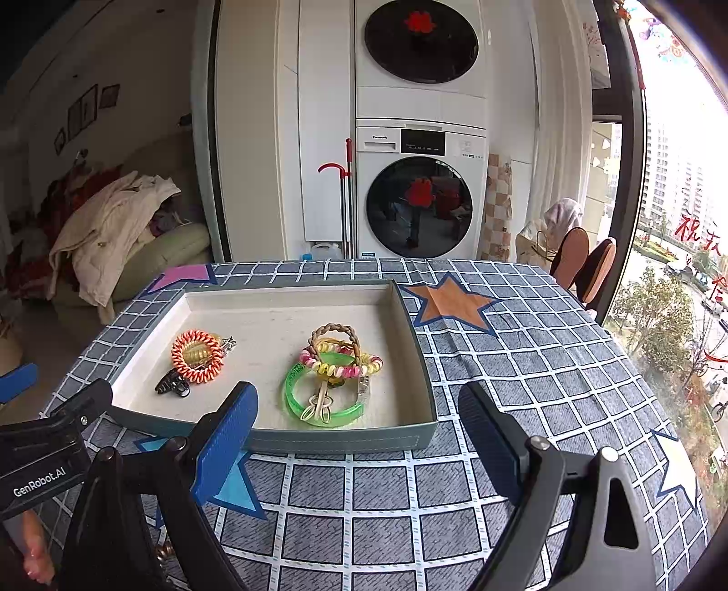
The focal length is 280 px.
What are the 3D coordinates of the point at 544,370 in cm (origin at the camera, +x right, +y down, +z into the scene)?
(20.2, 6.4, 24.6)

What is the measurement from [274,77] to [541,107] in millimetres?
1201

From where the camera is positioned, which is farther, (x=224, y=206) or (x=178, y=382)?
(x=224, y=206)

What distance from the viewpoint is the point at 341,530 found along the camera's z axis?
136 millimetres

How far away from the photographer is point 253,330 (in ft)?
1.025

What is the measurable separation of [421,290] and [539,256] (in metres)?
0.770

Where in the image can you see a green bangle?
(346, 417)

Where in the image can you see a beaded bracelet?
(341,362)

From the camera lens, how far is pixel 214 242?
3.608 ft

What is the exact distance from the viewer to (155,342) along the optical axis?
268 mm

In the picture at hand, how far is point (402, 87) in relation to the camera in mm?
905

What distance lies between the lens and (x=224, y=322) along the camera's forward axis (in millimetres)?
328

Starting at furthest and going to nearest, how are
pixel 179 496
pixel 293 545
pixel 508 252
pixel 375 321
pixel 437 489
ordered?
pixel 508 252 → pixel 375 321 → pixel 437 489 → pixel 293 545 → pixel 179 496

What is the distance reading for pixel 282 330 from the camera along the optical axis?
1.029 ft

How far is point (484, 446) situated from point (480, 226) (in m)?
1.385

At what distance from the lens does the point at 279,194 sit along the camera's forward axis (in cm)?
96.1

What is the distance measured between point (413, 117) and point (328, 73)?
43.7cm

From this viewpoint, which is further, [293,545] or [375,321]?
[375,321]

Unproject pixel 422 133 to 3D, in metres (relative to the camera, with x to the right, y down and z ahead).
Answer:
(0.285, -0.768, 1.014)
